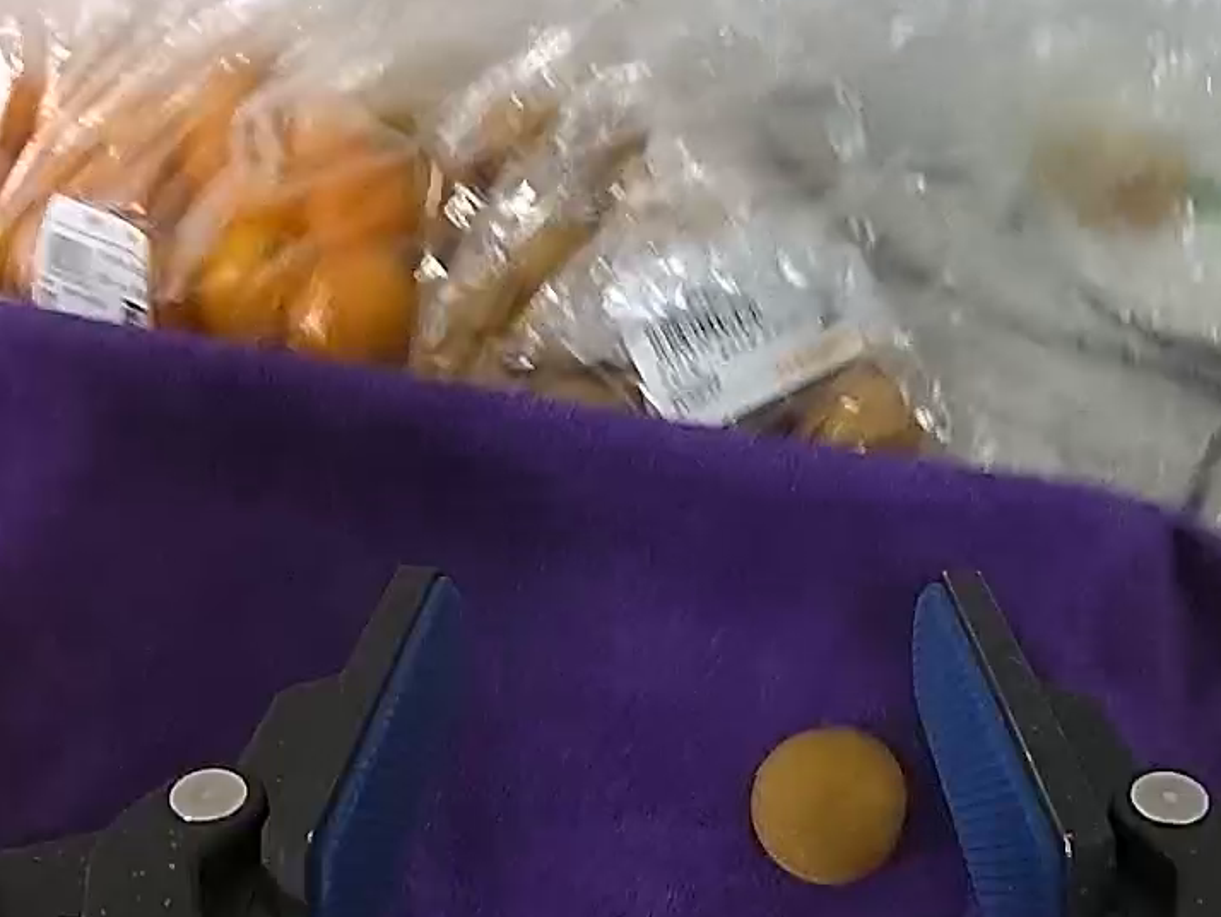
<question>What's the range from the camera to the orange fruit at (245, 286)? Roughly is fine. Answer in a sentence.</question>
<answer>Its depth is about 25 centimeters.</answer>
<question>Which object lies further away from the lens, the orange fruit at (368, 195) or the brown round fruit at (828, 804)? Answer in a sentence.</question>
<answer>My answer is the orange fruit.</answer>
